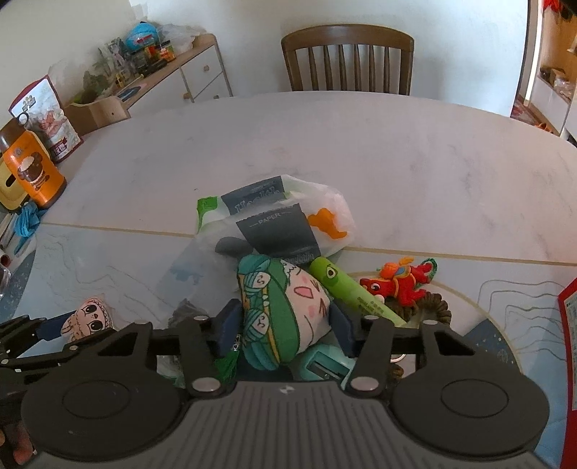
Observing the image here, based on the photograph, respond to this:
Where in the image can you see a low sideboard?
(188,68)

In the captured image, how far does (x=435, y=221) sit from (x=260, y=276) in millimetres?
172

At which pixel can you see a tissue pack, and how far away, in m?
[277, 220], 0.187 m

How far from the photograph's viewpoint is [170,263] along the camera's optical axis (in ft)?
0.784

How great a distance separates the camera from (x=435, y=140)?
28.2 centimetres

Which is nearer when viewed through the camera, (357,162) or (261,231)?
(261,231)

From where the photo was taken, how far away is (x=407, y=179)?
0.823 ft

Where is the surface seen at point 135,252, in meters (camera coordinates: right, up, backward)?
(-0.160, -0.012, -0.255)

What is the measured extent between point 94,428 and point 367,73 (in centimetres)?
107.3

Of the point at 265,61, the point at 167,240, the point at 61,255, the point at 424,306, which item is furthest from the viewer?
the point at 265,61

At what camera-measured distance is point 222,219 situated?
0.617ft

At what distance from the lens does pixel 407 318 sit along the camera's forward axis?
0.166 m

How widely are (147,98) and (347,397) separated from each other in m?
0.786

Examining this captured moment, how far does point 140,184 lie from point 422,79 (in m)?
1.080

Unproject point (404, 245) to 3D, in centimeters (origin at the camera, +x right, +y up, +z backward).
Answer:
(9.8, -0.3, -20.9)

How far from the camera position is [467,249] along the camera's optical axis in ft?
0.635

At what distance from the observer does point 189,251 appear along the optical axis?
0.243 meters

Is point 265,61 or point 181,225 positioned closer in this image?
point 181,225

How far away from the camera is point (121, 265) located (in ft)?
0.816

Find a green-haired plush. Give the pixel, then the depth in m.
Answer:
(284, 310), 0.123 m
